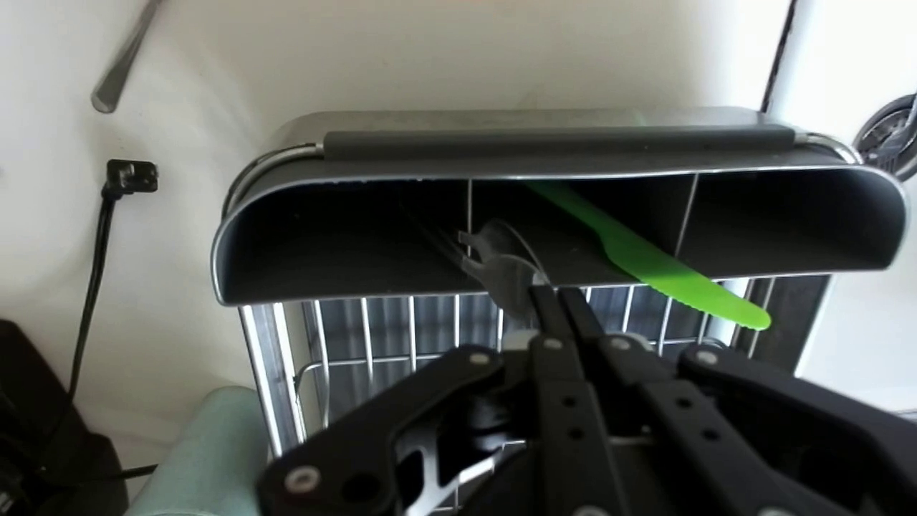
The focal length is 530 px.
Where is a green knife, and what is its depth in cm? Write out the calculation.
Position in the image: (660, 271)
Edge pixels: (528, 186), (756, 330)
Span in pixels = sqrt((756 - 528)^2 + (330 - 186)^2) = 270 px
True span: about 12.5 cm
Depth = focal length * true span / span in pixels = 530 * 12.5 / 270 = 24.5 cm
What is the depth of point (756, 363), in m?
0.12
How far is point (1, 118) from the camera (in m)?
0.32
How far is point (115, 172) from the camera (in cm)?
31.1
